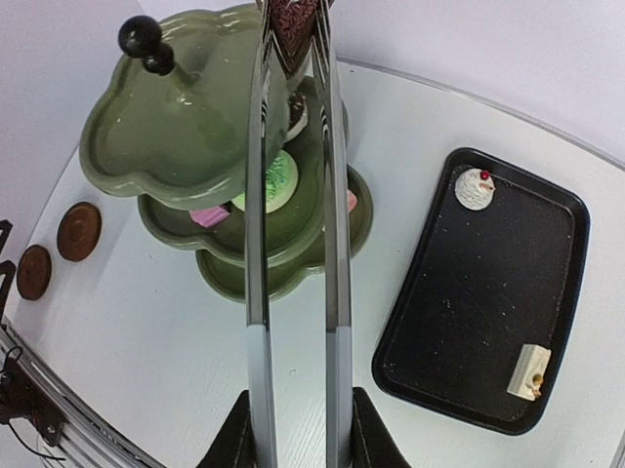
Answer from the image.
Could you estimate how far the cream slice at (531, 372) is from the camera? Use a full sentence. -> The range from the camera to the cream slice at (531, 372) is 313 millimeters.
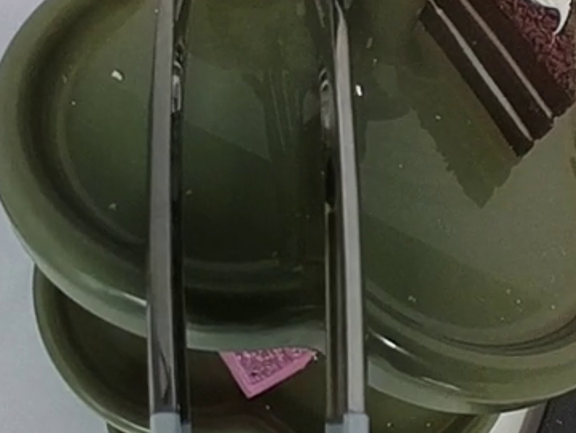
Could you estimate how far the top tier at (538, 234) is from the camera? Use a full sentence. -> The range from the camera to the top tier at (538, 234) is 134 millimeters.
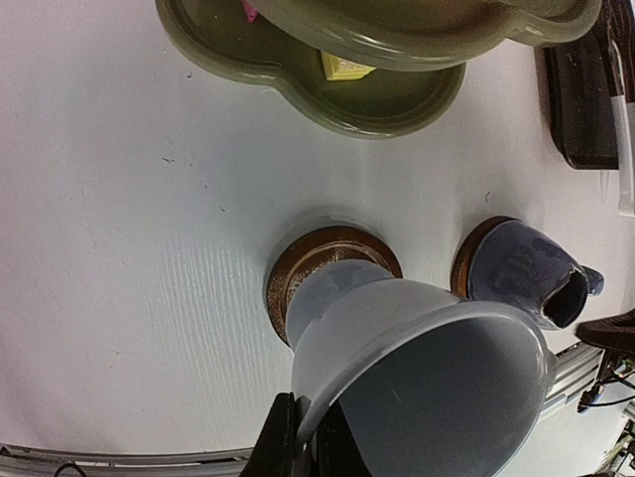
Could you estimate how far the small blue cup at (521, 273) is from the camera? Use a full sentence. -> The range from the camera to the small blue cup at (521, 273) is 228 millimeters.
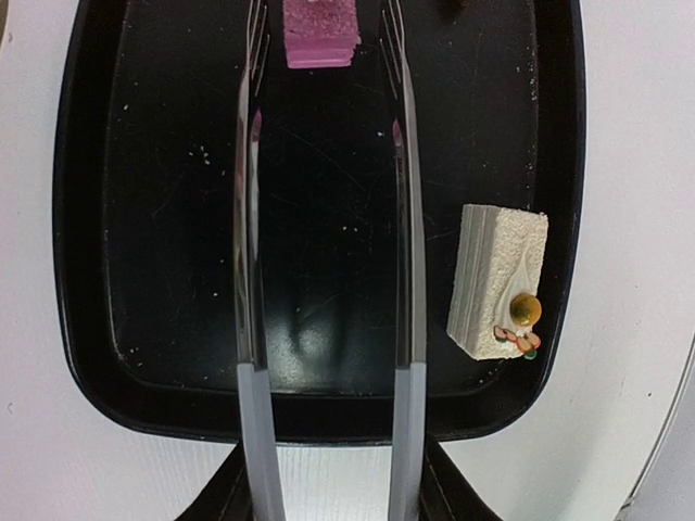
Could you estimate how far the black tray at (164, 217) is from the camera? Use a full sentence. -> The range from the camera to the black tray at (164, 217) is 157 millimeters.
